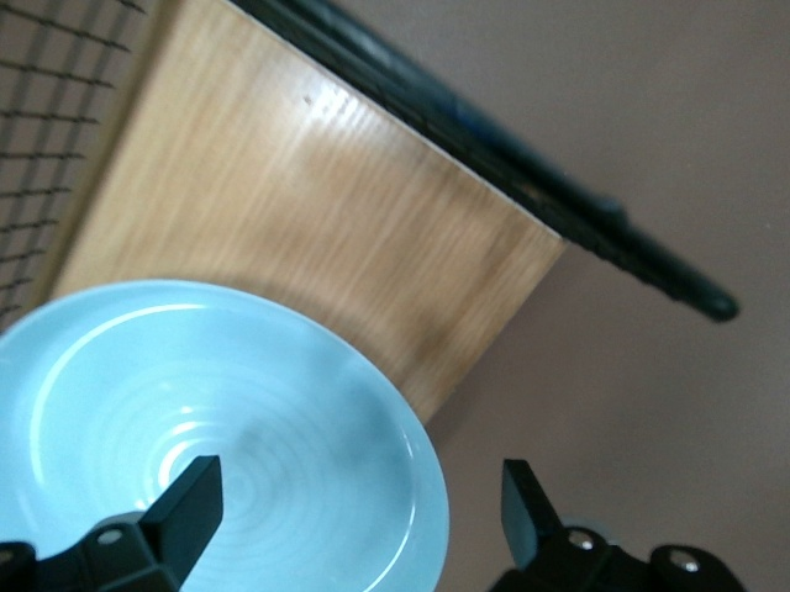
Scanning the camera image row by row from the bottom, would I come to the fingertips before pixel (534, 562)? No
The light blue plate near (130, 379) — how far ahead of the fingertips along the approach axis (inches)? About 0.6in
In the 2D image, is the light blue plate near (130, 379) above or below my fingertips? Above
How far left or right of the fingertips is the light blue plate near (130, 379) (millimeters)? Left by 88mm
